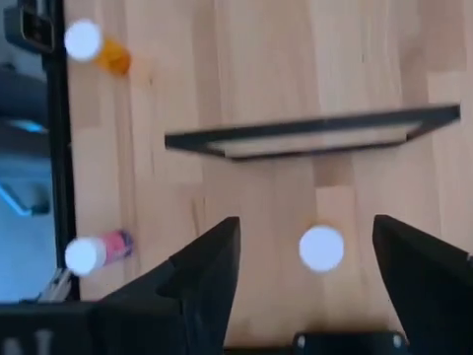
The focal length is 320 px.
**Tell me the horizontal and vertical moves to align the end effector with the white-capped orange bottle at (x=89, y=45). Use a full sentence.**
To line the gripper up with the white-capped orange bottle at (x=89, y=45), it should move 233 mm to the left and 68 mm up.

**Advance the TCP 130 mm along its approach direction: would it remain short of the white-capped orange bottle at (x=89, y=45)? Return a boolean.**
true

